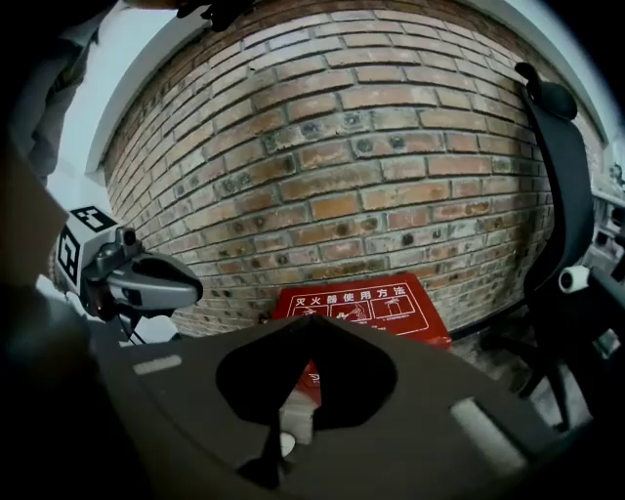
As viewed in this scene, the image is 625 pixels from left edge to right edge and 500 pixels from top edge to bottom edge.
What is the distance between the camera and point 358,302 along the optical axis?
0.308 m

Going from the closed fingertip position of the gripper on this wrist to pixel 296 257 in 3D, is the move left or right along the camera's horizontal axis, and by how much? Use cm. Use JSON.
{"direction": "left", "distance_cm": 4.3}

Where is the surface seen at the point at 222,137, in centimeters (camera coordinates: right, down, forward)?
(-24.2, -28.4, 30.0)

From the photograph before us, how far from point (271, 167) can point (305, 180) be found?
0.088 meters

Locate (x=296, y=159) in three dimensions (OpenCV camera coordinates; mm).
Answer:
(-40, -197, 312)

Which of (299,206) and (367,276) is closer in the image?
(299,206)

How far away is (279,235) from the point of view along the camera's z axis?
0.393 m

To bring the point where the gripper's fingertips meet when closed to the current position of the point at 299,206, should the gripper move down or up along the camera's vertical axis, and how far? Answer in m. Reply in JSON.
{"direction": "up", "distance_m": 0.147}

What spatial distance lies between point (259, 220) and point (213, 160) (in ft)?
0.713

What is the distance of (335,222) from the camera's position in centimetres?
36.1

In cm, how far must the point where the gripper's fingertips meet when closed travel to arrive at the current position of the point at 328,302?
24.2

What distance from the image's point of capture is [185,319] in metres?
0.723

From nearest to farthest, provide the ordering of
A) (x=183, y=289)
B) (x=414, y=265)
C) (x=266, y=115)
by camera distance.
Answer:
1. (x=183, y=289)
2. (x=266, y=115)
3. (x=414, y=265)

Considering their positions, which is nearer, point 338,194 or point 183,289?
point 183,289

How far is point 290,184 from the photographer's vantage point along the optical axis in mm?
336

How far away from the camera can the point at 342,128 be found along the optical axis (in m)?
0.273

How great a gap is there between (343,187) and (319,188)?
5.5 cm

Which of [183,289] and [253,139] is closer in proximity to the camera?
[183,289]

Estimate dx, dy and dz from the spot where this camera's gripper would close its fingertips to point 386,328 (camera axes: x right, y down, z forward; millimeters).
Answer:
(141, 102, 129)

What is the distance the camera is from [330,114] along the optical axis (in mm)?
263

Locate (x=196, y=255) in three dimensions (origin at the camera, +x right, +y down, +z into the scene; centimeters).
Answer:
(-43.7, 4.0, 46.6)

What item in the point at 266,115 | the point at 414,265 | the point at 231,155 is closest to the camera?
the point at 266,115

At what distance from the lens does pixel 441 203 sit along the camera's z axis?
30.3 cm

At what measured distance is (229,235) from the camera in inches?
16.29

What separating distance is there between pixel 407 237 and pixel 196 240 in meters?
0.666

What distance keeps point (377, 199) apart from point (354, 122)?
0.185 metres

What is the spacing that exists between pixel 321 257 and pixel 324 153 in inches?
10.29
